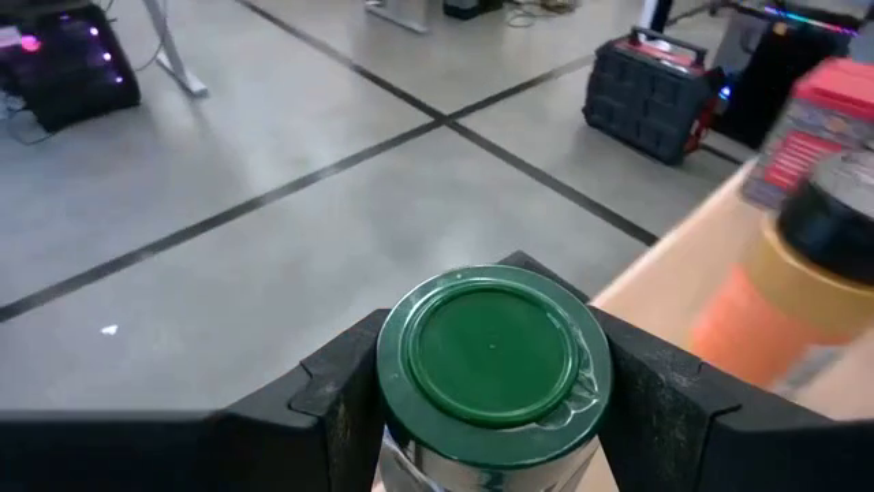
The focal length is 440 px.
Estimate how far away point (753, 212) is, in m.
0.29
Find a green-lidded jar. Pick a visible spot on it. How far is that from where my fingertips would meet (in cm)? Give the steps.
Where the fingertips would meet: pixel (480, 327), depth ≈ 11.0 cm
Green-lidded jar: pixel (496, 371), depth ≈ 7.9 cm
Ahead = object depth − fingertip depth = 7.9 − 11.0 = -3.1 cm
Right of the fingertips ≈ 0.0 cm
Down from the fingertips ≈ 0.2 cm
Distance = √(ahead² + right² + down²) = √((-3.1)² + 0.0² + 0.2²) = 3.1 cm
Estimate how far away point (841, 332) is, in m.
0.15
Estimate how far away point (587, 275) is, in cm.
152.3
